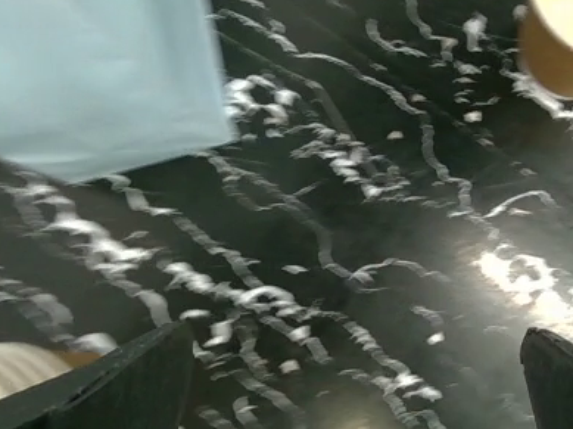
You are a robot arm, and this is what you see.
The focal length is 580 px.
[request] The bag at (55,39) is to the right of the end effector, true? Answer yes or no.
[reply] no
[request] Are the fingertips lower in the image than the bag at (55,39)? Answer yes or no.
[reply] yes
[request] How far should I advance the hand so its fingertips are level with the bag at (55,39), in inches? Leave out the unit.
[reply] 4.3
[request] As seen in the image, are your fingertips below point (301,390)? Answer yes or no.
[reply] no
